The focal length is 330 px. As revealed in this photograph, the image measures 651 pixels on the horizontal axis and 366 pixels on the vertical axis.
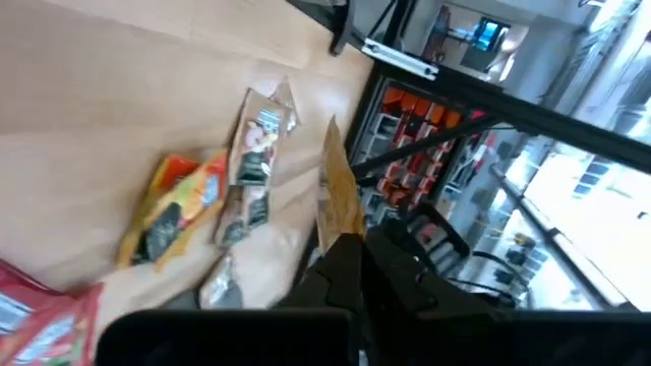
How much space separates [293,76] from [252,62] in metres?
0.075

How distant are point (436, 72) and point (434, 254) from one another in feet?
1.267

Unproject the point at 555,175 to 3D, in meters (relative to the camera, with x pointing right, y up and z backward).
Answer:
(2.066, 0.090, -3.024)

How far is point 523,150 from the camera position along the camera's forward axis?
3.313 m

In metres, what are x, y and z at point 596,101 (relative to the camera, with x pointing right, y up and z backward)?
(2.479, 0.780, -3.069)

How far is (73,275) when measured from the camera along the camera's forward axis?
6.52 inches

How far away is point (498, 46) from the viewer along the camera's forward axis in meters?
3.919

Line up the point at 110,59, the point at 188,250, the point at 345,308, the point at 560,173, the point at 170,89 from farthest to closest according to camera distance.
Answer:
1. the point at 560,173
2. the point at 188,250
3. the point at 170,89
4. the point at 110,59
5. the point at 345,308

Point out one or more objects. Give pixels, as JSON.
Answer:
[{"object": "upright packet", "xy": [341, 198]}]

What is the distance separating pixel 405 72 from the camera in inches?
22.46

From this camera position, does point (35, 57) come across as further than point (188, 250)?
No

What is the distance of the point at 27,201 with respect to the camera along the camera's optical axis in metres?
0.129

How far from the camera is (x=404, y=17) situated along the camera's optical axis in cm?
55.8

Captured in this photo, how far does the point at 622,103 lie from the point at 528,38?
1.419 meters

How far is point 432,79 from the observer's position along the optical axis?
1.798 ft

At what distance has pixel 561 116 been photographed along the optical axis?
510mm

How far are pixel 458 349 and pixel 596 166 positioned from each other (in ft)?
11.010

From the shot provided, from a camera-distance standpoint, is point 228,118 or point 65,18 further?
point 228,118
